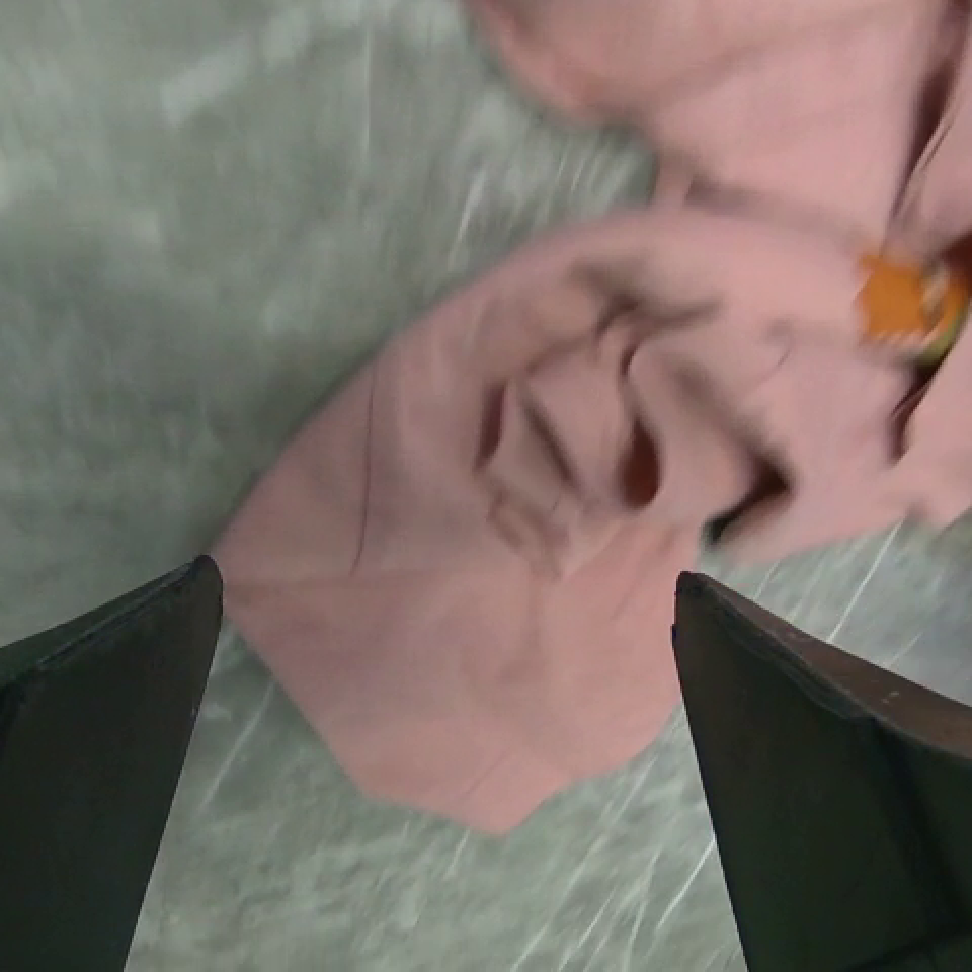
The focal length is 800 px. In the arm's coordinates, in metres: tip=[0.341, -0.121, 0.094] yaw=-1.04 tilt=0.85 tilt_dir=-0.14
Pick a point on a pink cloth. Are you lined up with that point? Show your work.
Pink cloth: pixel (452, 565)
Going straight down, the gripper lands at: (278, 490)
Offset right in the image ≈ 0.057 m
Offset up in the image ≈ -0.033 m
Image right, in the arm's axes = (cos(yaw), sin(yaw)) = (cos(-1.04), sin(-1.04)) = (0.506, -0.862)
Image up, in the arm's axes = (-sin(yaw), cos(yaw)) = (0.862, 0.506)
Move = offset right × image right + offset up × image up = 0.057 × (0.506, -0.862) + (-0.033) × (0.862, 0.506) = (0.000, -0.066) m
Target = tip + move = (0.341, -0.121) + (0.000, -0.066) = (0.341, -0.187) m
Length of the move = √(0.000² + (-0.066)²) = 0.066 m
Lined up (within 0.02 m)? 0.066 ≥ 0.02, so no
